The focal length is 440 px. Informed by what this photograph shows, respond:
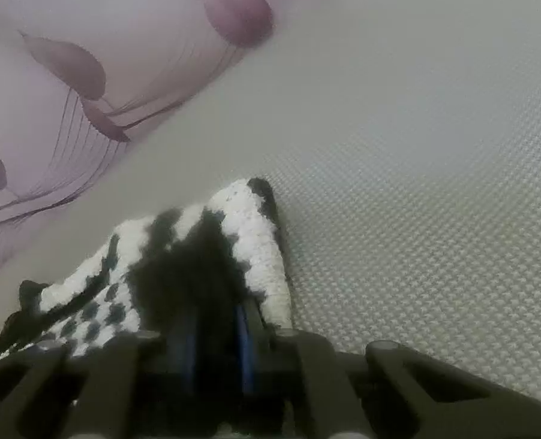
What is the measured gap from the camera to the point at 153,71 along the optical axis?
14.80 inches

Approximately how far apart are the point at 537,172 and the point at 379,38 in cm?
16.8

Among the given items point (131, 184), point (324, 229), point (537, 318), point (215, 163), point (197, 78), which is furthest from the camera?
point (197, 78)

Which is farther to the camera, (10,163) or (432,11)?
(10,163)

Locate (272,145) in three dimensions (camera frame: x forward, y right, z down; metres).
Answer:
(0.252, 0.001, -0.041)

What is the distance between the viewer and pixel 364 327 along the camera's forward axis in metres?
0.132

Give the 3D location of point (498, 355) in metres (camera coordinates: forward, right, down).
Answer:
(0.103, 0.060, 0.035)

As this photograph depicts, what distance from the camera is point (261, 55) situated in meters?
0.374

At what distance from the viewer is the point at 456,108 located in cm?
17.8

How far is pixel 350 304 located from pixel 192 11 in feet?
1.051

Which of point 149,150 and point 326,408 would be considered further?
point 149,150

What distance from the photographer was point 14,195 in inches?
16.19

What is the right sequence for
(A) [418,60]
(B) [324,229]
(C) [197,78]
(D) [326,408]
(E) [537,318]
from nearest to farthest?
(D) [326,408] < (E) [537,318] < (B) [324,229] < (A) [418,60] < (C) [197,78]

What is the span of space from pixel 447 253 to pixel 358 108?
0.368 feet

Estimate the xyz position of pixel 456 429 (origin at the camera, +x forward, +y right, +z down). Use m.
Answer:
(0.058, 0.029, 0.031)

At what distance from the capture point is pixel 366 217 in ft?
0.551

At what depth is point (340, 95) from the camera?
244 millimetres

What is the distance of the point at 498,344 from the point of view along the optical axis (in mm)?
105

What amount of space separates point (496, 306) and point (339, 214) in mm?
80

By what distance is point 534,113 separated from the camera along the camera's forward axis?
5.74 inches

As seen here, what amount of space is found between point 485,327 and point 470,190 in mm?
53

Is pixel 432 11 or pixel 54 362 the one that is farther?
pixel 432 11

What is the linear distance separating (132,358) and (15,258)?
16.14 inches
